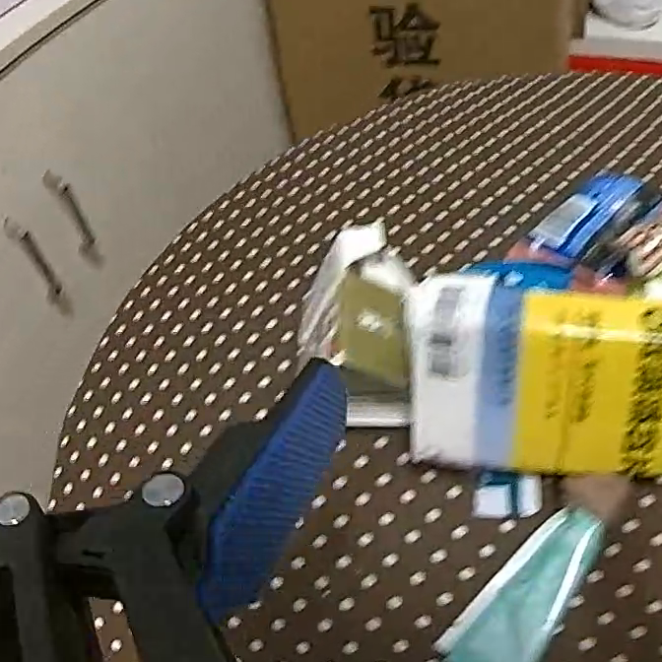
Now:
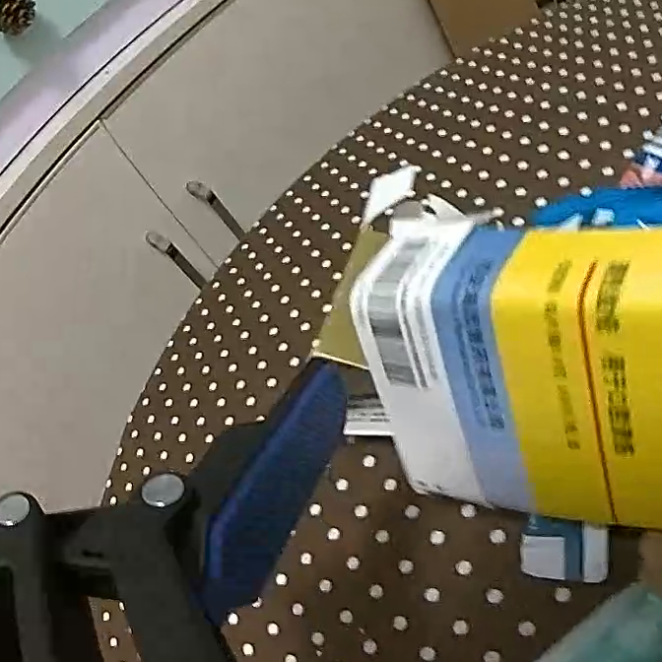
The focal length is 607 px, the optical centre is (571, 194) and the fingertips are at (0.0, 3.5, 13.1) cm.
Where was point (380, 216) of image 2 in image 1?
[357, 261]
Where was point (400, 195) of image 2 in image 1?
[378, 250]
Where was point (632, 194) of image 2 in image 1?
[531, 267]
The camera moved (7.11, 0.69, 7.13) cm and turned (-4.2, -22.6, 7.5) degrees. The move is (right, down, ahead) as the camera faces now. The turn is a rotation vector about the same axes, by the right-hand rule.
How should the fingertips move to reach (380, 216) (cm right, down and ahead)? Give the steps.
Same point in image 1: (357, 261)
Lens distortion: small
With the camera's turn undone = (357, 261) rotated by (4.2, 22.6, -7.5) degrees = (612, 224)
Parallax in x = 612 − 380 = 232 px
Pixels from centre = 612 − 571 = 41 px
Depth = (focal length × move right − pixels from centre × move ahead) ÷ parallax = (607 × 7.11 − 41 × 7.13) ÷ 232 = (4315.77 − 292.33) ÷ 232 = 4023.44 ÷ 232 = 17.3 cm
Right of the camera ≈ -5.7 cm
Down from the camera ≈ 0.6 cm
From the fingertips = (right, down, depth) − fingertips = (-5.7, 0.6, 17.3) − (0.0, 3.5, 13.1) = (-5.7, -2.9, 4.2) cm
Would the fingertips close on that exact spot? no
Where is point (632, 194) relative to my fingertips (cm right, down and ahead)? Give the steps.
Same point in image 1: (531, 267)
Lens distortion: small
With the camera's turn undone = (531, 267) rotated by (4.2, 22.6, -7.5) degrees = (785, 213)
Parallax in x = 785 − 632 = 153 px
Pixels from centre = 785 − 571 = 214 px
Depth = (focal length × move right − pixels from centre × move ahead) ÷ parallax = (607 × 7.11 − 214 × 7.13) ÷ 153 = (4315.77 − 1525.82) ÷ 153 = 2789.95 ÷ 153 = 18.2 cm
Right of the camera = (x − centre x) × depth ÷ focal length = (632 − 571) × 18.2 ÷ 607 = 1.8 cm
Down from the camera = (y − centre y) × depth ÷ focal length = (194 − 194) × 18.2 ÷ 607 = 0.0 cm
From the fingertips = (right, down, depth) − fingertips = (1.8, 0.0, 18.2) − (0.0, 3.5, 13.1) = (1.8, -3.5, 5.1) cm
Would the fingertips close on that exact spot? no
